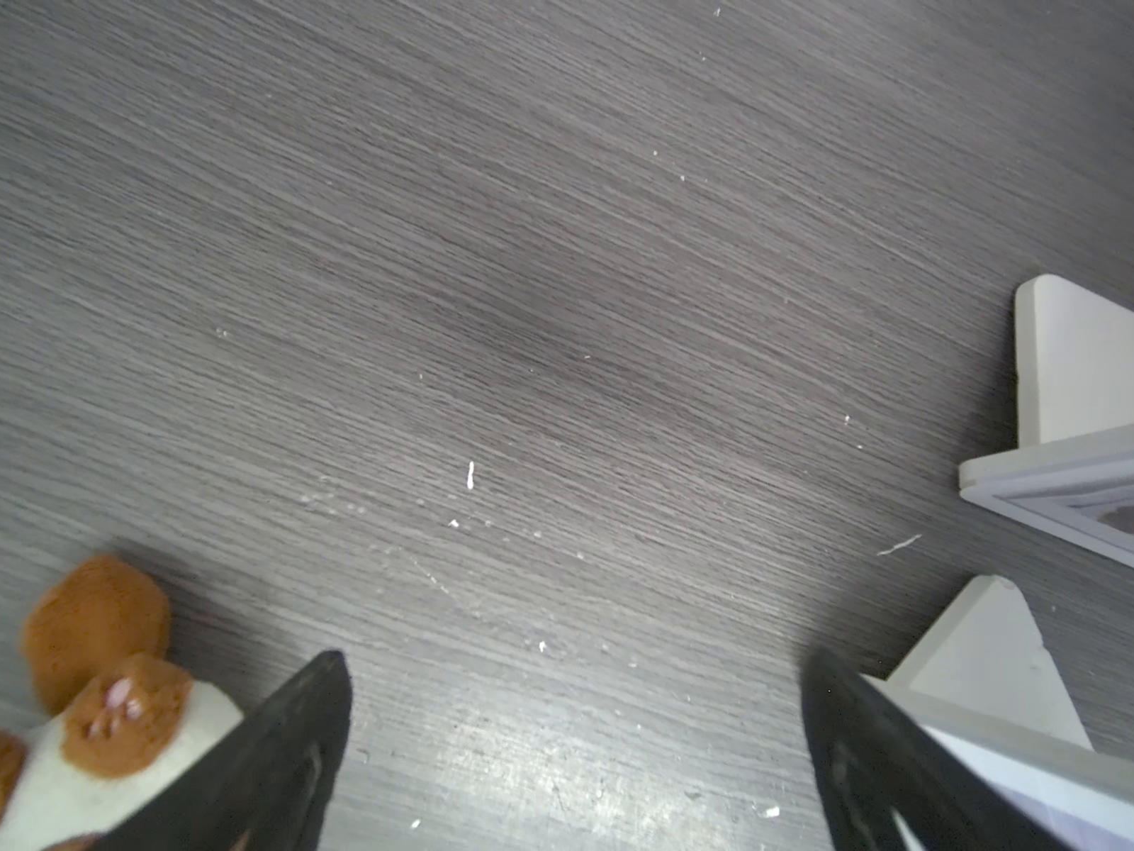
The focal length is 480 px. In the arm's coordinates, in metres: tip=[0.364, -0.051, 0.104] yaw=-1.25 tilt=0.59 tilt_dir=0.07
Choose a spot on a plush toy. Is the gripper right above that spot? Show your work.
Plush toy: at (36, 790)
Going straight down, the gripper lands at: (528, 574)
Offset right in the picture ~ -0.131 m
Offset up in the picture ~ -0.040 m
Picture right, in the arm's axes = (cos(yaw), sin(yaw)) = (cos(-1.25), sin(-1.25)) = (0.315, -0.949)
Picture up, in the arm's axes = (-sin(yaw), cos(yaw)) = (0.949, 0.315)
Move = offset right * picture right + offset up * picture up = -0.131 * (0.315, -0.949) + (-0.040) * (0.949, 0.315) = (-0.079, 0.112) m
Goal = tip + move = (0.364, -0.051) + (-0.079, 0.112) = (0.285, 0.061) m
Length of the move = sqrt((-0.079)**2 + 0.112**2) = 0.137 m
Lined up (within 0.02 m)? 0.137 >= 0.02, so no
